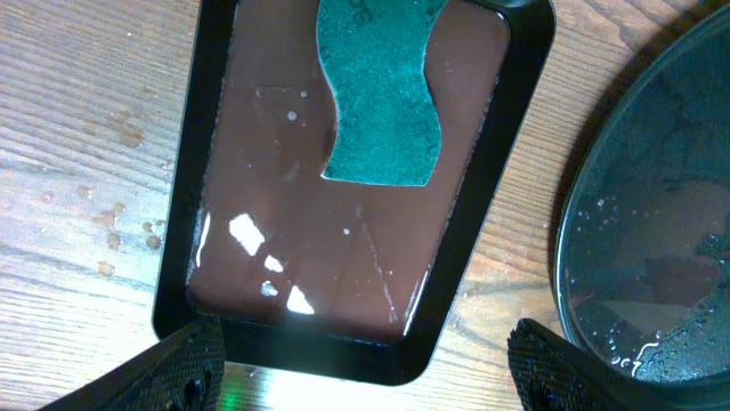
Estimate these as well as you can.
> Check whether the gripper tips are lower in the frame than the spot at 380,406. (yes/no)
no
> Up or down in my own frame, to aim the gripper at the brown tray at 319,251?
down
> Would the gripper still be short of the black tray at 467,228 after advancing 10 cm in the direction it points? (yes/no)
yes
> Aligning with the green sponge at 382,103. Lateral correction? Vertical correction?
0.9 cm to the right, 3.1 cm up
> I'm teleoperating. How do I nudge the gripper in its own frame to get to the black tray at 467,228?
6.9 cm to the right, 5.6 cm down, 15.5 cm forward
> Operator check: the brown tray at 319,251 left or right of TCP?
left
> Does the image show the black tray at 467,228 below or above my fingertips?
above
